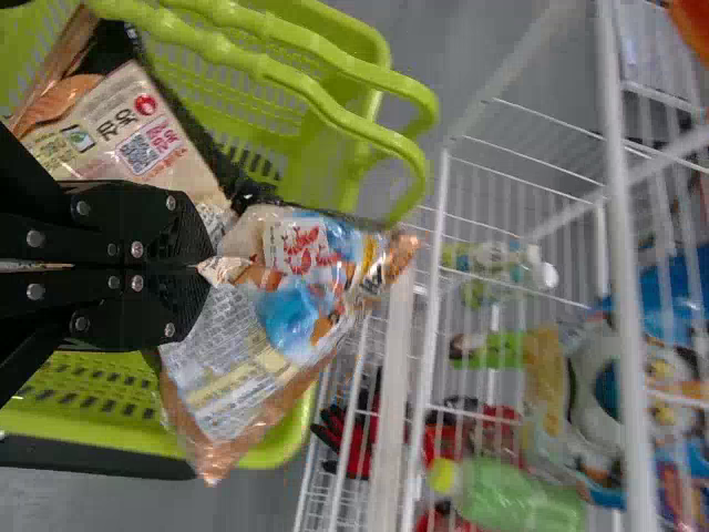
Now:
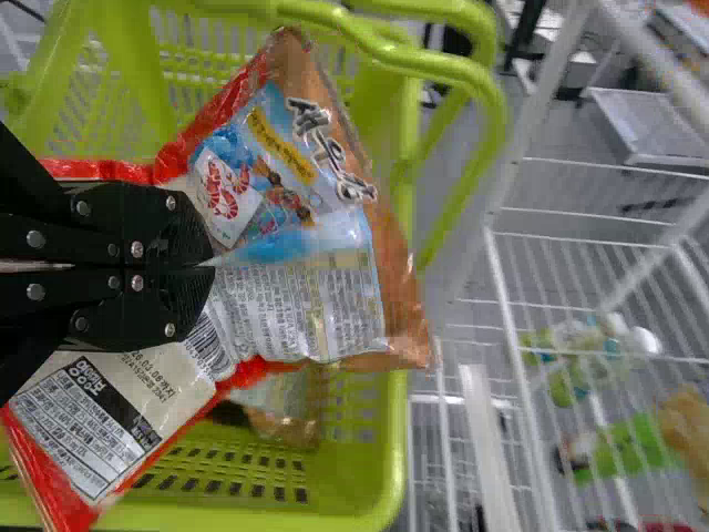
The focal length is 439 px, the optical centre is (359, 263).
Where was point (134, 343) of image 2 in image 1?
on the gripper
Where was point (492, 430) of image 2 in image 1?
[406, 315]
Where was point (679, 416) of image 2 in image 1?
[537, 342]
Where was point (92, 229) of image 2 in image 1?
on the gripper
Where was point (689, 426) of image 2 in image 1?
[540, 350]
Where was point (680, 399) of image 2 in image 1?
[542, 331]
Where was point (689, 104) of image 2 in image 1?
[605, 136]
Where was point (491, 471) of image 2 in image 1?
[396, 346]
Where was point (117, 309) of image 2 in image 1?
on the gripper
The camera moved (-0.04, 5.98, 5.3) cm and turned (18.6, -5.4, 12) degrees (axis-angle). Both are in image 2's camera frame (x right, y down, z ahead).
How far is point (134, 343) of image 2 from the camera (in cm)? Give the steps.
Match in image 1: it moves with the camera, so can't triangulate
Depth by eye ≈ 12.2 cm
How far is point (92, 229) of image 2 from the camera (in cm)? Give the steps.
Match in image 1: it moves with the camera, so can't triangulate
Depth by eye ≈ 11.4 cm
